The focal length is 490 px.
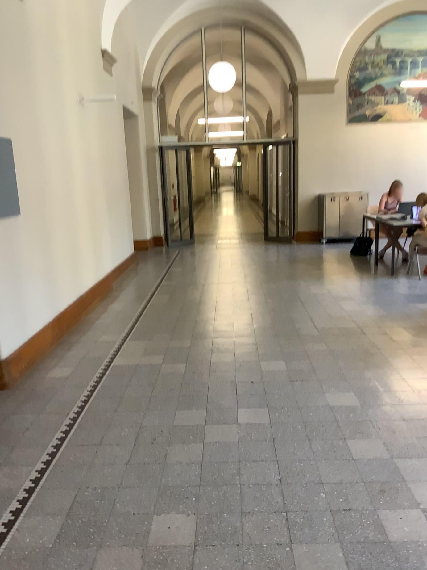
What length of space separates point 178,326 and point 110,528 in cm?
285

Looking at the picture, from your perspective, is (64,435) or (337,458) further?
(64,435)

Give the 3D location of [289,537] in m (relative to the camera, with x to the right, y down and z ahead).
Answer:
(0.32, 1.07, 2.10)

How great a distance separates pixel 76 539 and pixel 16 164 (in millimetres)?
2860

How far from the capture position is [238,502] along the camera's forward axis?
232cm

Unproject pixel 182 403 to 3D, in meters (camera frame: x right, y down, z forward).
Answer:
(-0.21, 0.80, 3.37)

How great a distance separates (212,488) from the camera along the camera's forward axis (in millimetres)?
2422

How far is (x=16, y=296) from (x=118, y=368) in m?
0.99

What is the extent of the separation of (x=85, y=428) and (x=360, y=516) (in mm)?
1696

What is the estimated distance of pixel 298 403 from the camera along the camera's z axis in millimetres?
3293

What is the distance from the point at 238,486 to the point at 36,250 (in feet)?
9.30

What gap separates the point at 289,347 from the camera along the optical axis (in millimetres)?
4315

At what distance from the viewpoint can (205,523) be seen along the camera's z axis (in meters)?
2.20

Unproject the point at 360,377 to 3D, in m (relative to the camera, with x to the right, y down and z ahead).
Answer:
(1.08, 0.68, 3.62)

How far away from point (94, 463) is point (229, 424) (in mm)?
836

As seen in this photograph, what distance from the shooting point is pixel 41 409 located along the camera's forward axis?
3337mm

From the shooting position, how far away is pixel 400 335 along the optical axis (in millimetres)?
4428

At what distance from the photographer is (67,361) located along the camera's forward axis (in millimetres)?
4209

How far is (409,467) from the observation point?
8.28ft
